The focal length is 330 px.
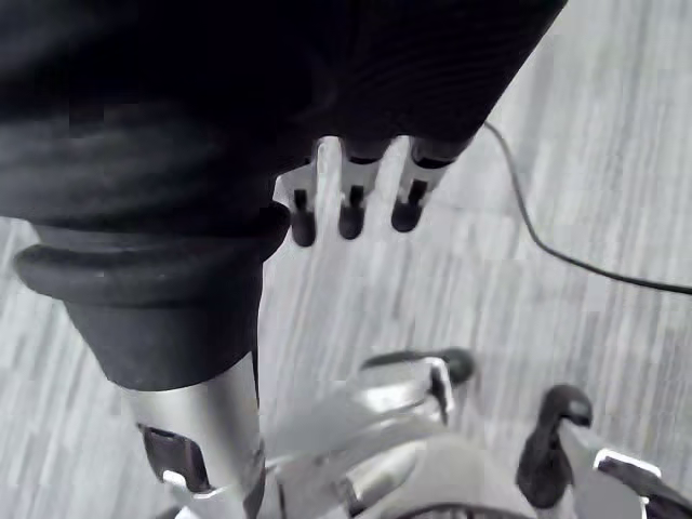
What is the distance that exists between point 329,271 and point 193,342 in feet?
1.76

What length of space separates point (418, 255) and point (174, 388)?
543 millimetres

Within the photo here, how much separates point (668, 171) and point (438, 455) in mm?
655

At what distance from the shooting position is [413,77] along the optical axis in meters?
0.07

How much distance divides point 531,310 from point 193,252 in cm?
61.2

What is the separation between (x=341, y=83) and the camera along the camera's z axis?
0.211 ft

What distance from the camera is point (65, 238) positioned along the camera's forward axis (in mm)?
51

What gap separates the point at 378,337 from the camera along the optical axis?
58.2 cm

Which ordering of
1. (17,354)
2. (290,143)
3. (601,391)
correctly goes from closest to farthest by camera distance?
1. (290,143)
2. (601,391)
3. (17,354)

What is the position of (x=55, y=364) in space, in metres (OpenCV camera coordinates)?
(-0.591, 0.193, 0.665)

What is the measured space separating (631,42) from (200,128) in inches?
33.44

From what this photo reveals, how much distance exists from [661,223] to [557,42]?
0.37 m

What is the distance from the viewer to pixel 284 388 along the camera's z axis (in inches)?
23.29

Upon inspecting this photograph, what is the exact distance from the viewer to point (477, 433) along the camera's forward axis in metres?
0.55

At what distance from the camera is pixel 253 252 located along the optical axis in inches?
2.45

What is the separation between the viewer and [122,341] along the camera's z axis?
0.201ft

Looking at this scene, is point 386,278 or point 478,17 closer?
point 478,17

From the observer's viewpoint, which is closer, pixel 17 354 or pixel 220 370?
pixel 220 370

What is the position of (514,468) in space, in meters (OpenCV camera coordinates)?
(0.282, 0.323, 0.534)

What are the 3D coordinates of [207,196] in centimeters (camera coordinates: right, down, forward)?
(-2.1, -1.2, 5.2)

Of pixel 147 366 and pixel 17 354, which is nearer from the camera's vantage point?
pixel 147 366

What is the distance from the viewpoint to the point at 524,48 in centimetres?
6.8

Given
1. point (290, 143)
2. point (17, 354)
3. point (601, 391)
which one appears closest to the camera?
point (290, 143)
